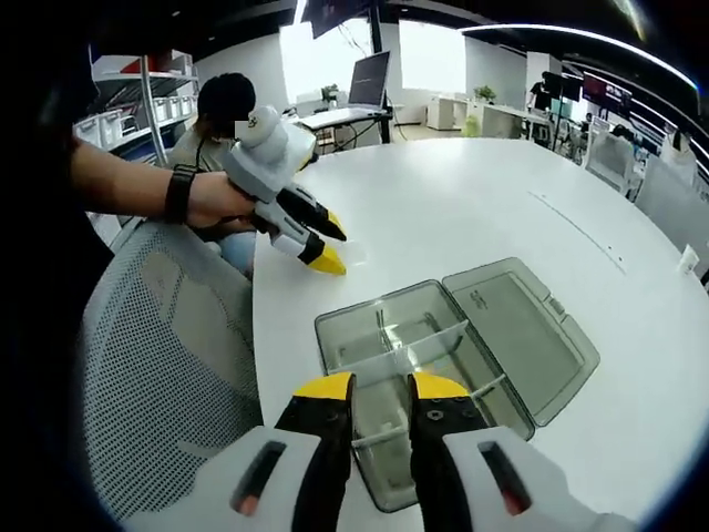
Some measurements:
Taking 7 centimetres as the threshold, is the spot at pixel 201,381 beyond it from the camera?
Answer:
yes
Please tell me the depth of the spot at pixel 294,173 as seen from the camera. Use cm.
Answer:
Looks like 18.9 centimetres.
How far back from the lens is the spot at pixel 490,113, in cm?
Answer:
About 291.4 centimetres from the camera.
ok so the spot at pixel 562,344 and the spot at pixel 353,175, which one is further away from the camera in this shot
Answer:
The spot at pixel 353,175, I'd say.
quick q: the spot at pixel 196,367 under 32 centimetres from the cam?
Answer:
yes
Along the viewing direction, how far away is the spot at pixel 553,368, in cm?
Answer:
Its depth is about 16.0 centimetres.
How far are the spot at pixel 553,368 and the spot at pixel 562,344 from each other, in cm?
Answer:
Roughly 3.2 centimetres in a straight line.
